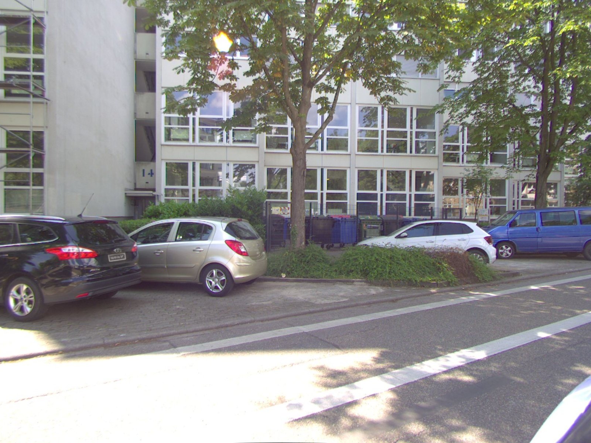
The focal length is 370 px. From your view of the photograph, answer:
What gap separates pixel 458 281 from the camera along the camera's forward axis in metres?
8.22

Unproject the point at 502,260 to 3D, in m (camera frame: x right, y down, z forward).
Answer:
(7.18, 1.31, 13.01)

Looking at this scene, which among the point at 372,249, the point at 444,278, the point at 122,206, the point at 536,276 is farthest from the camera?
the point at 122,206

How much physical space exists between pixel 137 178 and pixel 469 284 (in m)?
17.4

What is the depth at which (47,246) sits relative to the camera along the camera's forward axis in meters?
5.12

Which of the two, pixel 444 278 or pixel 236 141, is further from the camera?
pixel 236 141

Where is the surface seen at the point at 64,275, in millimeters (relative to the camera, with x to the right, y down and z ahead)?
(-3274, 731, 5088)

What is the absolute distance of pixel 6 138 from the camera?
14.2 m

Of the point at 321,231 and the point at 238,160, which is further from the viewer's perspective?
the point at 238,160

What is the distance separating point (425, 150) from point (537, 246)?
34.5ft

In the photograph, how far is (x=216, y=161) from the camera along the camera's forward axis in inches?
767

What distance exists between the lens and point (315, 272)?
8.77 m

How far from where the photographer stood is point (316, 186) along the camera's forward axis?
21.8 metres

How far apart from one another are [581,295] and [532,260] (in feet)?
20.7

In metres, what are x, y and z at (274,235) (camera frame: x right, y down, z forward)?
(-0.91, 0.59, 15.93)

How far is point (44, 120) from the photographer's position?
11.9m

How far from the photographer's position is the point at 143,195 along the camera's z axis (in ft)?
60.8

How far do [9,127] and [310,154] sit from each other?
1434 centimetres

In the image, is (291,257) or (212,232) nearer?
(212,232)

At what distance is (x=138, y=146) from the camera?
22.6m

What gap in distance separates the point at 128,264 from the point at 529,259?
529 inches

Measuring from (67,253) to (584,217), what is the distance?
638 inches

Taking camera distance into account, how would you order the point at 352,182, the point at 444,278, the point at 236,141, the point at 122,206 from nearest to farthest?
1. the point at 444,278
2. the point at 122,206
3. the point at 236,141
4. the point at 352,182
